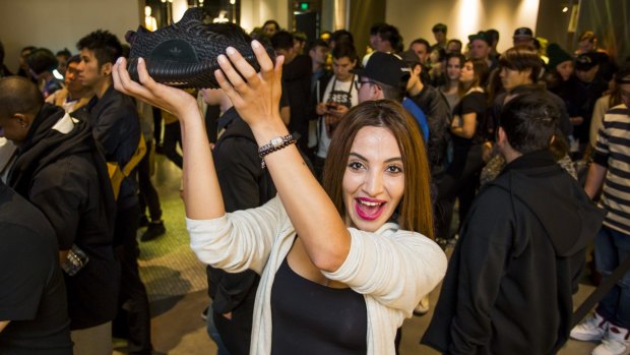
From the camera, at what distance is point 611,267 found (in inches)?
120

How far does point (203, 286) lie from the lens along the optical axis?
3.71 metres

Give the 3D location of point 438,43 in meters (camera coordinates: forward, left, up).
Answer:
(8.73, -2.11, 2.29)

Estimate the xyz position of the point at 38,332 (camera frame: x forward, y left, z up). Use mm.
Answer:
(1550, 838, -467)

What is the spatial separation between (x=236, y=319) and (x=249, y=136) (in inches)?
27.8

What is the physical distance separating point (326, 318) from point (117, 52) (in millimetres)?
2816

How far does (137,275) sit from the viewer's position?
2926 mm

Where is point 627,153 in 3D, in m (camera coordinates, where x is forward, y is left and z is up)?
(2.81, -1.71, 0.13)

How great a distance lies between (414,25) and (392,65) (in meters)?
8.08

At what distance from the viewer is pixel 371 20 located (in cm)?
1002

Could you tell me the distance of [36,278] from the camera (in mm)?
1459

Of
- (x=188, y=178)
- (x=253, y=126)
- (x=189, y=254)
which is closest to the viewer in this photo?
(x=253, y=126)

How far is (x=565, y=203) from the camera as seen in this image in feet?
6.66

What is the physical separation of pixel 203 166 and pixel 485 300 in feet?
4.54

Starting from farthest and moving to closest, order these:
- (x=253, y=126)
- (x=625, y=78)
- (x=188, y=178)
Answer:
(x=625, y=78) → (x=188, y=178) → (x=253, y=126)

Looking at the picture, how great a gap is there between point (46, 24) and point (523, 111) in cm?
700

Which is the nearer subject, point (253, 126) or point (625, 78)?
point (253, 126)

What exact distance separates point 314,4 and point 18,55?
17.8 ft

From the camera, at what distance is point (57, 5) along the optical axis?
7062 millimetres

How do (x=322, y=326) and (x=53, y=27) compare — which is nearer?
(x=322, y=326)

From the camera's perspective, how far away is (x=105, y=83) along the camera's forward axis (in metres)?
3.36

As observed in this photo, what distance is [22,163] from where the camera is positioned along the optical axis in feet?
6.54

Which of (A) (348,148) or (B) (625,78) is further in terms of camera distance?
(B) (625,78)
